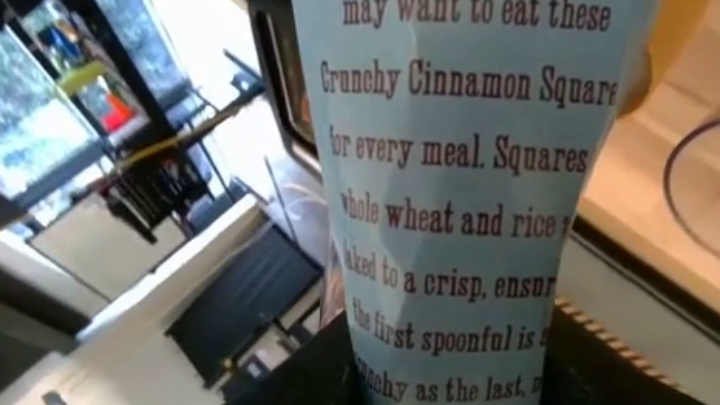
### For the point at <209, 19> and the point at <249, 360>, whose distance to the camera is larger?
the point at <249, 360>

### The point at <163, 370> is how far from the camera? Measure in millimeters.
about 4086 mm

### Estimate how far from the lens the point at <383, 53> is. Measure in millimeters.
about 64 mm

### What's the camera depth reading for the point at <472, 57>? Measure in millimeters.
about 61 mm

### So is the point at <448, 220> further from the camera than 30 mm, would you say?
yes

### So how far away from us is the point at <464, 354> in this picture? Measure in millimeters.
about 70 mm

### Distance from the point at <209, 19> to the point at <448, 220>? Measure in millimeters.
about 3254 mm

